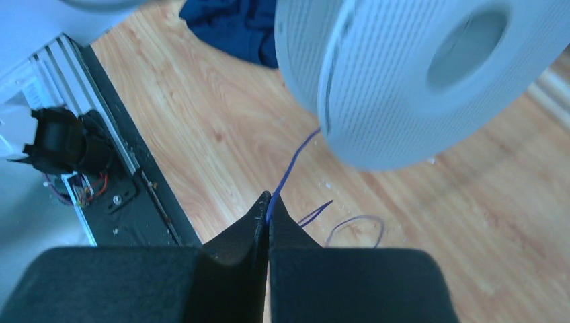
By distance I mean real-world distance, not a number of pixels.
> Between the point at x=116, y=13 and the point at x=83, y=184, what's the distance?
approx 36 cm
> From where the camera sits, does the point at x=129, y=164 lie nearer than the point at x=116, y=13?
Yep
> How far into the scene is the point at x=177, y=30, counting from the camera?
That's 56 cm.
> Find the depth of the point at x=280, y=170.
About 46 cm.
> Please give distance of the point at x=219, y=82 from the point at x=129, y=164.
Best guess: 21 cm.
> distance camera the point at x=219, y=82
51 cm from the camera.
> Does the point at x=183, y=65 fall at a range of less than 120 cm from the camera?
Yep
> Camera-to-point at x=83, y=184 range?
Roughly 51 cm from the viewpoint.
